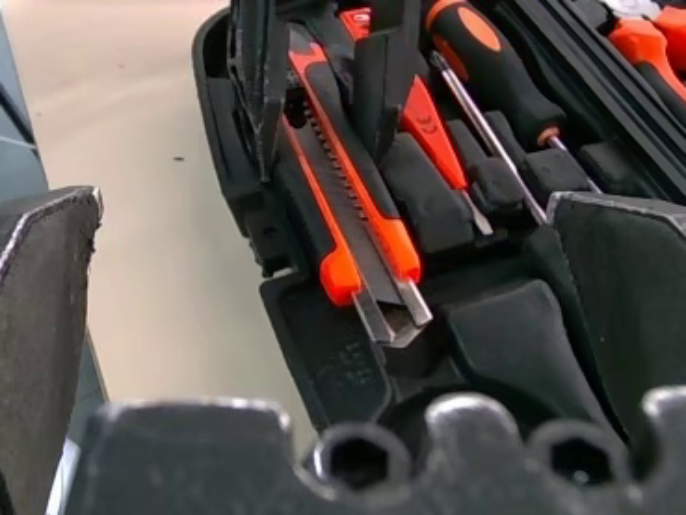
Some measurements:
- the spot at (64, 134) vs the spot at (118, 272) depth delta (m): 0.039
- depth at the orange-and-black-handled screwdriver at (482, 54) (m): 0.287
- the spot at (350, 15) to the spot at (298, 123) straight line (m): 0.071
